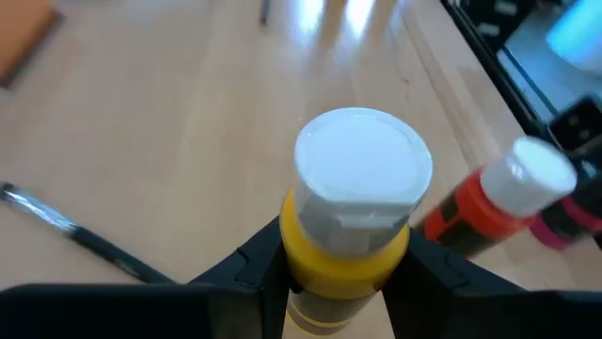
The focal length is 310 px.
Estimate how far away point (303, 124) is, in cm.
25.0
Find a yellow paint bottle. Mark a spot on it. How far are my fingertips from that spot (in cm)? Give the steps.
Where the fingertips would meet: pixel (332, 225), depth ≈ 11.0 cm
Yellow paint bottle: pixel (362, 155), depth ≈ 5.8 cm
Forward = object depth - fingertip depth = 5.8 - 11.0 = -5.2 cm
Right of the fingertips ≈ 0.1 cm
Down from the fingertips ≈ -2.2 cm
Total distance = √(forward² + right² + down²) = √((-5.2)² + 0.1² + (-2.2)²) = 5.6 cm
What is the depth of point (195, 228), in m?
0.179
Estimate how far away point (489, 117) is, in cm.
31.6
